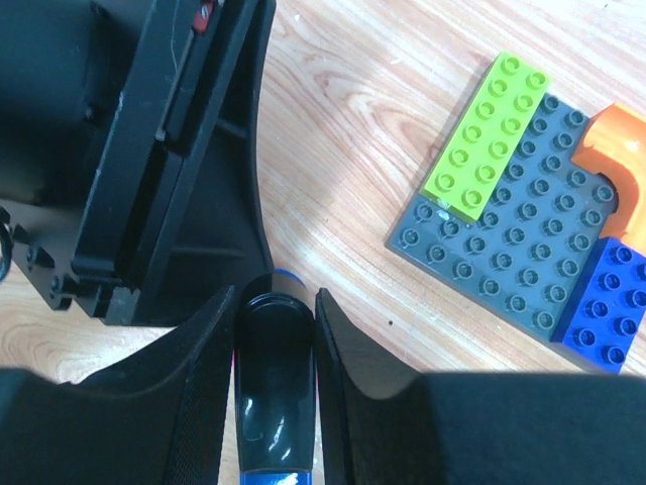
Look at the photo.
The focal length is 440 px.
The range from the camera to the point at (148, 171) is 11.0 cm.
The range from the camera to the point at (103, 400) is 4.1 cm.
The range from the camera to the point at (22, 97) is 8.6 cm.
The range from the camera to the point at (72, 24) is 9.2 cm.
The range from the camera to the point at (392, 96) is 25.3 cm.
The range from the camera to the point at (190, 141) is 11.1 cm.
